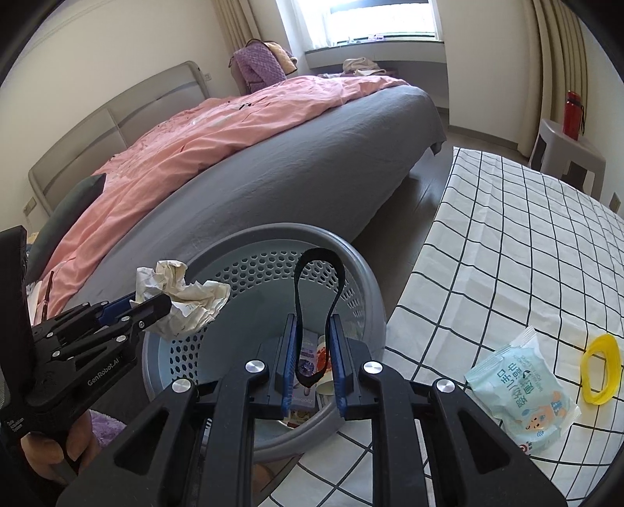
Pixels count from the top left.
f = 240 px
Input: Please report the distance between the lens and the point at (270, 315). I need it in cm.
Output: 39.2 centimeters
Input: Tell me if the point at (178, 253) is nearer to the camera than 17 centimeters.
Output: no
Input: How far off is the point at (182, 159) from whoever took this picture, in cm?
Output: 41.4 centimeters
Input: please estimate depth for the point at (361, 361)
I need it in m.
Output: 0.084 meters
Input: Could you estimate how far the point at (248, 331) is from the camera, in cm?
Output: 38.2 centimeters
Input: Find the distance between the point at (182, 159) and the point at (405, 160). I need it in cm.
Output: 66.9 centimeters
